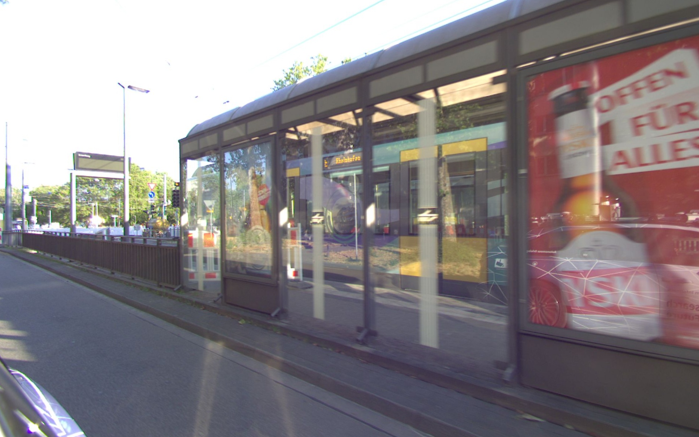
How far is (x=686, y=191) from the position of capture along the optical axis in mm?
2132

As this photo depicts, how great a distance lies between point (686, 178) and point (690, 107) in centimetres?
38

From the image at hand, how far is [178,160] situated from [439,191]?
15.9ft

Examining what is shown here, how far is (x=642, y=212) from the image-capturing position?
7.34 ft

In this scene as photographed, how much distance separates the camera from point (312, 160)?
4158 mm

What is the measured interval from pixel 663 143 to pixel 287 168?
11.1ft

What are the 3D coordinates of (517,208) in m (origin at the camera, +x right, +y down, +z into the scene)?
(1.19, -0.07, 2.68)

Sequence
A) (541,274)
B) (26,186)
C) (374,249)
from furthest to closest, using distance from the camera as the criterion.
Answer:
(26,186) > (541,274) > (374,249)

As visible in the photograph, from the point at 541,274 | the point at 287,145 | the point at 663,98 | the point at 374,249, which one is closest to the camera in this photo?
the point at 663,98

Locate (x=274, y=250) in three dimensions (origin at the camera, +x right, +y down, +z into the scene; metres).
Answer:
(-0.91, 0.38, 4.54)

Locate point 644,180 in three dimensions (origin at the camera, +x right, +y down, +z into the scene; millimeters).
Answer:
(1745, -220, 2248)

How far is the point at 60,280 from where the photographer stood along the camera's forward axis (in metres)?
9.23

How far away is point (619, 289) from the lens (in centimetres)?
447

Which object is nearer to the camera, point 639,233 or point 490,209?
point 639,233

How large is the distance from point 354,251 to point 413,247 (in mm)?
1290

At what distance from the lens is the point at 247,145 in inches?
198

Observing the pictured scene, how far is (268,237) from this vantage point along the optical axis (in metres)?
4.71

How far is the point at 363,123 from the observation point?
11.8ft

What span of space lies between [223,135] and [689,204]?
506cm

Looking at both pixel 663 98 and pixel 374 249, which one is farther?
pixel 374 249

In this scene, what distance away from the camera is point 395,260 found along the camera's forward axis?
6.57 m

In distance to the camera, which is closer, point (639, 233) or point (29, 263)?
point (639, 233)

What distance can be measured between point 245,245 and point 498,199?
11.9ft
